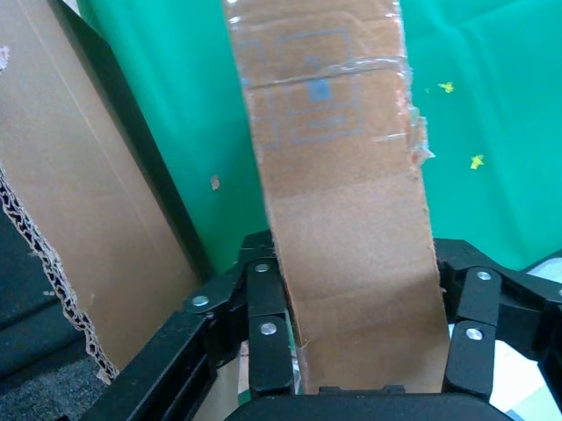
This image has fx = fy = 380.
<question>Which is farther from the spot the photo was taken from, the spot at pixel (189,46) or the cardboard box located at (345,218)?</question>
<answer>the spot at pixel (189,46)</answer>
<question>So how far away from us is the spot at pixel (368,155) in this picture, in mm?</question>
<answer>113 mm</answer>
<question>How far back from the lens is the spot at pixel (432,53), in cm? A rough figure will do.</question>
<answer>34 cm</answer>
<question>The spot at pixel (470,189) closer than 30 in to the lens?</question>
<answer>yes</answer>
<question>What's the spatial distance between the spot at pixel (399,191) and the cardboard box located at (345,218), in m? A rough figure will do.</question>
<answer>0.02 m</answer>
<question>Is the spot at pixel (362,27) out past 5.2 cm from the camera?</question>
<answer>yes</answer>
